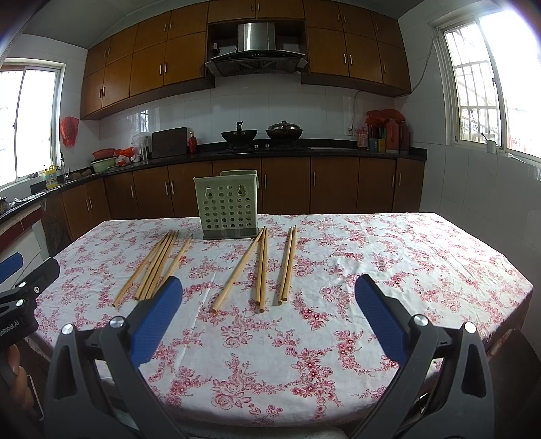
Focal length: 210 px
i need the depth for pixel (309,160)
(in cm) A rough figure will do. 152 centimeters
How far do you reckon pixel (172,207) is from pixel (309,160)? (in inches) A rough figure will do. 46 inches
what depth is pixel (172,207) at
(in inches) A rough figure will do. 64 inches
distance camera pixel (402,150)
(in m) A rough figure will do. 1.68 meters
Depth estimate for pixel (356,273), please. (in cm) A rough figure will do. 32 centimeters
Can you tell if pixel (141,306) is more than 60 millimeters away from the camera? yes
